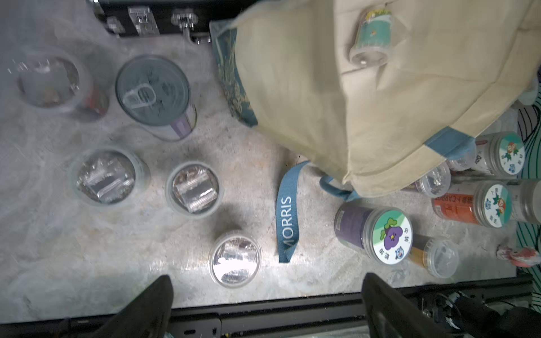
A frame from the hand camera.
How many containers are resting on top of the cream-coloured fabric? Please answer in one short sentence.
There is one container resting on top of the cream-coloured fabric.
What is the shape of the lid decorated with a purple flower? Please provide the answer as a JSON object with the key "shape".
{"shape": "round"}
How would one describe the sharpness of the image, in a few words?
Slightly soft and hazy
Give the depth of the purple-flower jar at (389,230) relative to the camera. No need to be exact. Answer in a sentence.
The camera's distance to the purple-flower jar at (389,230) comes out to 28 centimeters.
Is the surface at (179,91) or the surface at (197,60) the nearer one? Answer in a sentence.
Out of the surface at (179,91) and the surface at (197,60), closest to the camera is the surface at (179,91).
Which one is less deep in the scene, the surface at (455,299) or the spot at (288,216)? Answer in a sentence.
In this photo, of the surface at (455,299) and the spot at (288,216), the one closer to the camera is the spot at (288,216).
